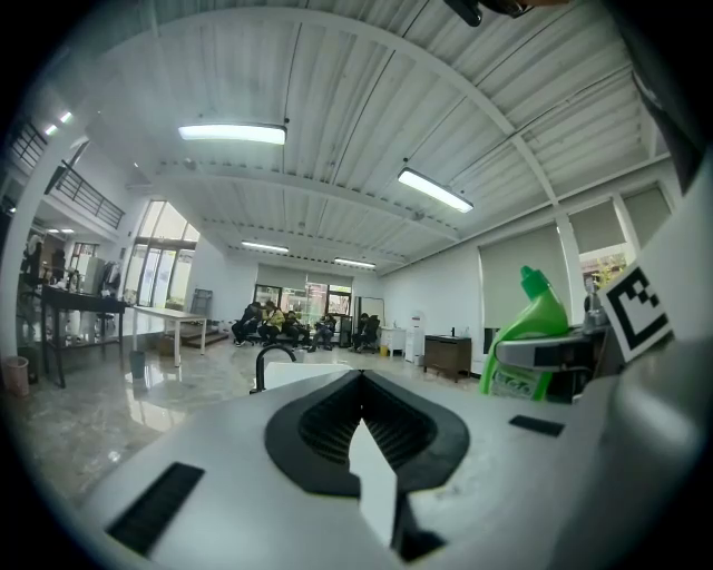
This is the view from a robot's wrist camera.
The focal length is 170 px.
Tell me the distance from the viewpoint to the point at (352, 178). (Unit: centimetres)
Depth: 218.9 centimetres.
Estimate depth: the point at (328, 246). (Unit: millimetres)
Close to 4296 millimetres.
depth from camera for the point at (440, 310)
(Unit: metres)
It's roughly 3.800 metres from the lens.
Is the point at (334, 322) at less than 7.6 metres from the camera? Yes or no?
yes
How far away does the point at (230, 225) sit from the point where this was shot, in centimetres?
The camera is 340.8 centimetres from the point at (230, 225).
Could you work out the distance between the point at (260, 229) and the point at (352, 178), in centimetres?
Roughly 284.4 centimetres in a straight line.
